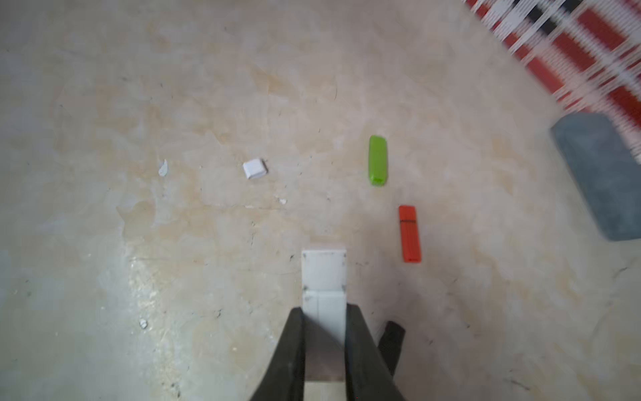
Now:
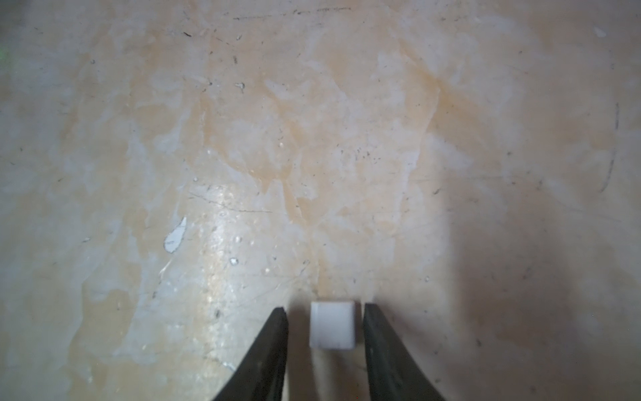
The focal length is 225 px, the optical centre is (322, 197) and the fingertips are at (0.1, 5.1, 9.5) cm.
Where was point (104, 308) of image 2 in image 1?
[136, 211]
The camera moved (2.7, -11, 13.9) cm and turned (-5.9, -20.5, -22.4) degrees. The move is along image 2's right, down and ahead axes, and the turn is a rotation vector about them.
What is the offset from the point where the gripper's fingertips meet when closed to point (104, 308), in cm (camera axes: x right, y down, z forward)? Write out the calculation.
Same point in image 1: (136, 211)
Lens distortion: small
Without the rotation = (136, 211) rotated by (5.9, 20.5, 22.4) degrees = (252, 142)
Disparity in y = 142 - 308 = -166 px
Pixels from centre = 142 - 197 = -55 px
Depth = (focal length · move down - pixels from centre · move ahead) / disparity = (225 · (-11) - (-55) · 13.9) / (-166) = (-2475 - (-764.5)) / (-166) = -1710.5 / (-166) = 10.3 cm
Right of the camera ≈ -10.0 cm
Down from the camera ≈ 4.8 cm
Offset = (right, down, depth) - fingertips = (-10.0, 4.8, 10.3) - (0.1, 5.1, 9.5) = (-10.1, -0.3, 0.8) cm
If I closed now, would that point be between the fingertips? no
